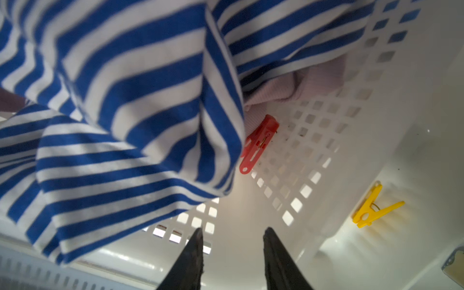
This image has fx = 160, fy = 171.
Query: For the next grasp on the red clothespin at [258, 143], shift left or shift right?
Result: right
Query: The red clothespin at [258, 143] is how far from the camera? Measure in centimetres. Just the number.
Result: 15.5
Query: Going 4cm along the direction the fingers point: short of the yellow clothespin at [374, 205] still?
Result: Yes
Query: Is the yellow clothespin at [374, 205] further left than the gripper is?
Result: No
Query: Robot, how far up or down in your own frame do you need to shift to line up with the red clothespin at [258, 143]? Measure in centimetres.
Result: up: 1.8
